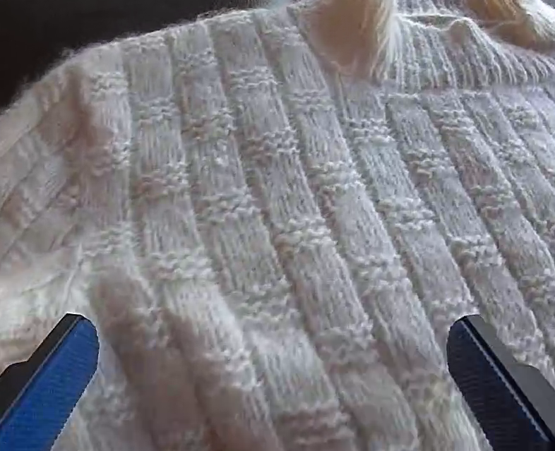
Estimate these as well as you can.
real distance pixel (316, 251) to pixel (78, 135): 10.4 centimetres.
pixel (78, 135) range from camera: 15.8 centimetres.
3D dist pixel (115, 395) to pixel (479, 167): 15.1 centimetres.
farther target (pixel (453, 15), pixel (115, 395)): Pixel (453, 15).
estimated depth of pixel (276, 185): 14.9 centimetres.
